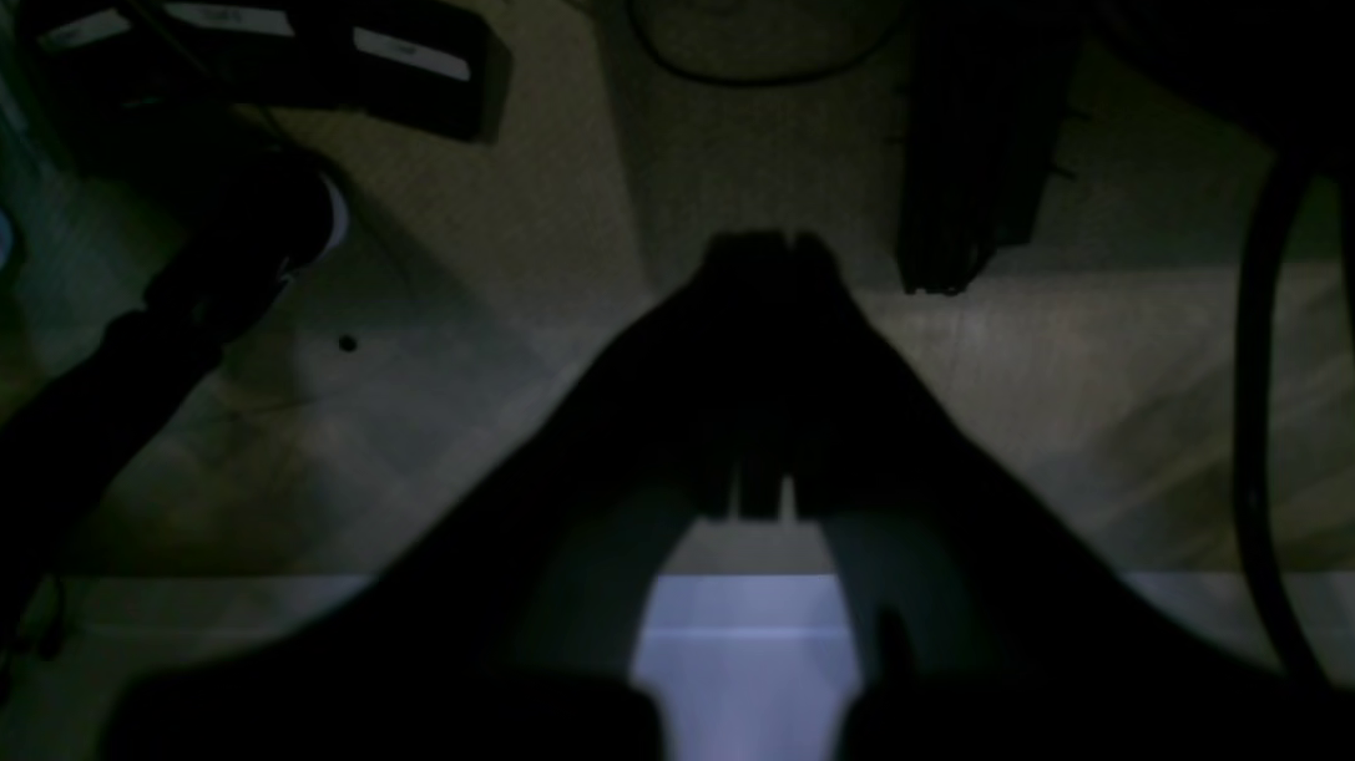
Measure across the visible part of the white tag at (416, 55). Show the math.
Actual span ≈ 9.6 cm
Endpoints: (354, 37), (469, 71)
Span in the image = √((469 - 354)² + (71 - 37)²) = 120 px
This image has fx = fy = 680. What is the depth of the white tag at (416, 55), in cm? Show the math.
Distance from the camera = focal length × actual span / span in the image = 680 × 9.6 / 120 = 54.4 cm
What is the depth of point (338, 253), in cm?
72.5
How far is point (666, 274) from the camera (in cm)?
71.3
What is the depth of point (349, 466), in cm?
93.4
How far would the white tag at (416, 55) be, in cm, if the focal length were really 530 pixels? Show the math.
Distance from the camera = focal length × actual span / span in the image = 530 × 9.6 / 120 = 42.4 cm
